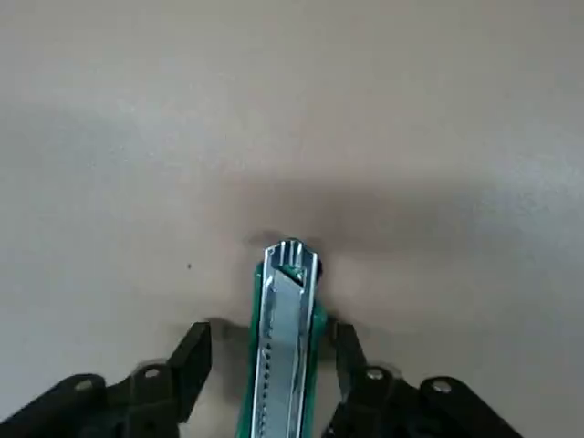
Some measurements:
[request] Along the viewing direction, how far away is the utility knife @ (284, 343)? Answer in cm. Digits only.
[reply] 14.1
[request] Along the viewing direction, how far away is the spot at (434, 251)? Answer in cm. Digits only.
[reply] 14.9
[request] Along the viewing direction, how far away is the spot at (152, 234)? Answer in cm. Digits only.
[reply] 15.4
[request] Along the viewing direction, how far away is the spot at (335, 338)? Answer in cm. Digits only.
[reply] 14.8
[request] Along the viewing direction, how far away is the spot at (299, 159)? Answer in cm. Digits only.
[reply] 14.7
[request] Along the viewing direction, how far away is the spot at (243, 26)? Answer in cm. Digits only.
[reply] 14.2
[request] Please give distance of the spot at (299, 159) from the utility knife @ (284, 343). Answer in cm. Digits only.
[reply] 7.5
[request] Depth reading at the spot at (435, 351)? Answer in cm. Digits only.
[reply] 15.4
